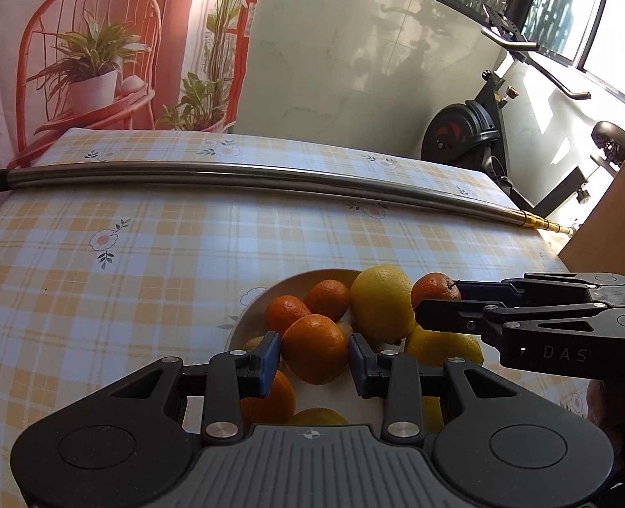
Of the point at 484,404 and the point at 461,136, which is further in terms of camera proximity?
the point at 461,136

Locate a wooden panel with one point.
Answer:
(619,210)

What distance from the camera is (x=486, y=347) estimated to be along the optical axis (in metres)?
0.275

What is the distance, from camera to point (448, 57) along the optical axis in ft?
4.132

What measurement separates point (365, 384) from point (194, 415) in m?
0.133

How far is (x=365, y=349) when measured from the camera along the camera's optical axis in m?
0.118

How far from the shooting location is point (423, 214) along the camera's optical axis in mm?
423

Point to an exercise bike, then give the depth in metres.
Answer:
[475, 127], 1.107 metres

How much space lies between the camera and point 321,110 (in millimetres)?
1398

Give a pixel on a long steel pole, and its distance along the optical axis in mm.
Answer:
(256, 177), 357 mm

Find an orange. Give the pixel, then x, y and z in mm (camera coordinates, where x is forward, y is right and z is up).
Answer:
[313, 348], at (132, 1, -42)

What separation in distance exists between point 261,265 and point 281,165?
20.0 centimetres

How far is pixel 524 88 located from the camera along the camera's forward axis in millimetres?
1064

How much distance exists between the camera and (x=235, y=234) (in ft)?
1.007

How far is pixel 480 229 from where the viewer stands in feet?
1.445

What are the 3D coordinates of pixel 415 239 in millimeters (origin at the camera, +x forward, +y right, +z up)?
(375, 131, 19)

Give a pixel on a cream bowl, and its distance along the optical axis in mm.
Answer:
[256, 305], 220 mm

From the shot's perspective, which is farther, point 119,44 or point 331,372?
point 119,44

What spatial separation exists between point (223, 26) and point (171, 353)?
3.420 ft

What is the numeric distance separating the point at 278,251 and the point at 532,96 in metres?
1.496

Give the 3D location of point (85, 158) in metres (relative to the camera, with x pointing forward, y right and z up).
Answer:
(0.348, -0.333, 0.144)

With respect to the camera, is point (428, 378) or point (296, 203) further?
point (296, 203)
